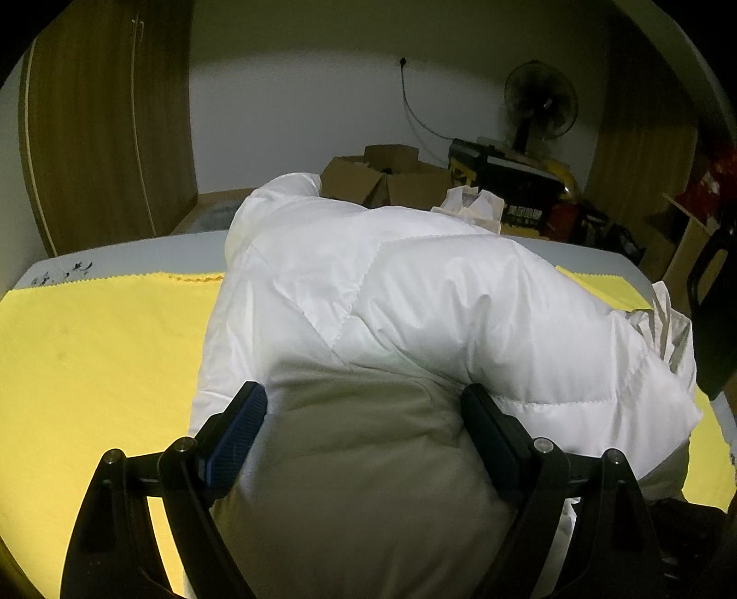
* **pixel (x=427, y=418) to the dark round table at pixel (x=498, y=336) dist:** No dark round table visible
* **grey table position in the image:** (x=138, y=251)
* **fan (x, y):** (x=541, y=99)
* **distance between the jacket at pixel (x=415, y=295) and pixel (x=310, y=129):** 1518 mm
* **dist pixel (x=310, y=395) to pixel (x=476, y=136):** 1719 mm
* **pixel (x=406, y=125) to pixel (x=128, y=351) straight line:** 1565 mm
